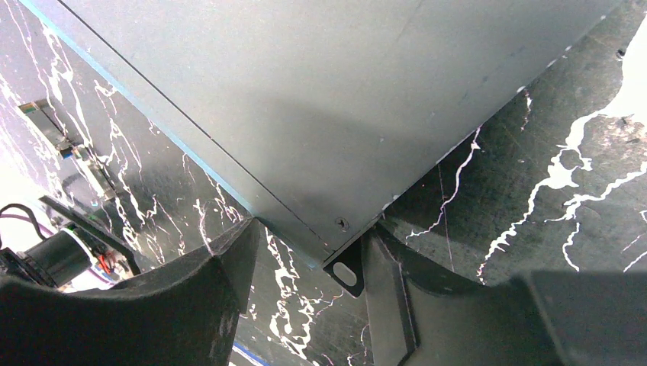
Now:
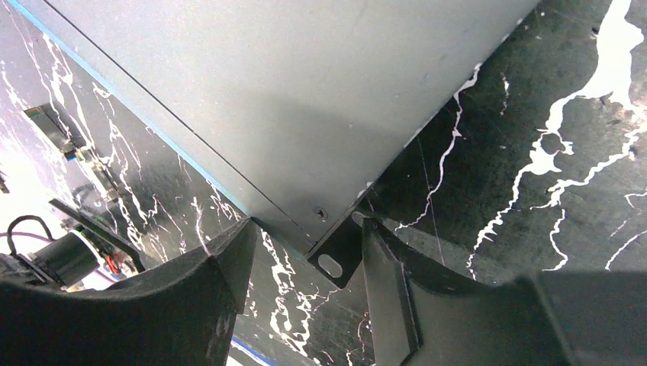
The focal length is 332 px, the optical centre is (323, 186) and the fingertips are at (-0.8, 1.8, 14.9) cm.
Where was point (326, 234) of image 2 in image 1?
[345, 244]
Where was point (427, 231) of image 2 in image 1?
[439, 240]
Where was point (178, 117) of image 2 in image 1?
[191, 118]
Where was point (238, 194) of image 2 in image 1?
[250, 197]
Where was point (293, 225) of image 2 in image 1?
[309, 233]
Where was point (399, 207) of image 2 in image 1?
[411, 215]
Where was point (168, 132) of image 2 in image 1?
[178, 132]
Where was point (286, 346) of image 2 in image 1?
[285, 349]
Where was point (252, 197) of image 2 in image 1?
[265, 202]
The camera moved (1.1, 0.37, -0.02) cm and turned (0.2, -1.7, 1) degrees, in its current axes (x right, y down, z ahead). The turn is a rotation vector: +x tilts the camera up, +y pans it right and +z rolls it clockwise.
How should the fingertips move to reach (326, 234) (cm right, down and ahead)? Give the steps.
Same point in image 1: (345, 244)
Lens distortion: small
With the camera's turn undone = (345, 244) rotated by (-0.2, 1.7, -1) degrees = (356, 245)
Shift in x = 356 - 326 = 30 px
Pixels from centre = 356 - 323 = 33 px
Depth = (focal length * move right - pixels from centre * move ahead) / shift = (332 * 1.1 - 33 * (-0.02)) / 30 = (365.2 - (-0.66)) / 30 = 365.86 / 30 = 12.2 cm
Right of the camera = (x - centre x) * depth / focal length = (326 - 323) * 12.2 / 332 = 0.1 cm
Down from the camera = (y - centre y) * depth / focal length = (234 - 186) * 12.2 / 332 = 1.8 cm
Offset = (right, down, depth) - fingertips = (0.1, 1.8, 12.2) - (-0.8, 1.8, 14.9) = (0.9, 0.0, -2.7) cm
Between the fingers? no
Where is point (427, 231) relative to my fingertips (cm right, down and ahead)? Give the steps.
Same point in image 1: (439, 240)
Lens distortion: small
With the camera's turn undone = (439, 240) rotated by (-0.2, 1.7, -1) degrees = (451, 240)
Shift in x = 451 - 427 = 24 px
Pixels from centre = 451 - 323 = 128 px
Depth = (focal length * move right - pixels from centre * move ahead) / shift = (332 * 1.1 - 128 * (-0.02)) / 24 = (365.2 - (-2.56)) / 24 = 367.76 / 24 = 15.3 cm
Right of the camera = (x - centre x) * depth / focal length = (427 - 323) * 15.3 / 332 = 4.8 cm
Down from the camera = (y - centre y) * depth / focal length = (231 - 186) * 15.3 / 332 = 2.1 cm
Offset = (right, down, depth) - fingertips = (4.8, 2.1, 15.3) - (-0.8, 1.8, 14.9) = (5.6, 0.3, 0.4) cm
Between the fingers? no
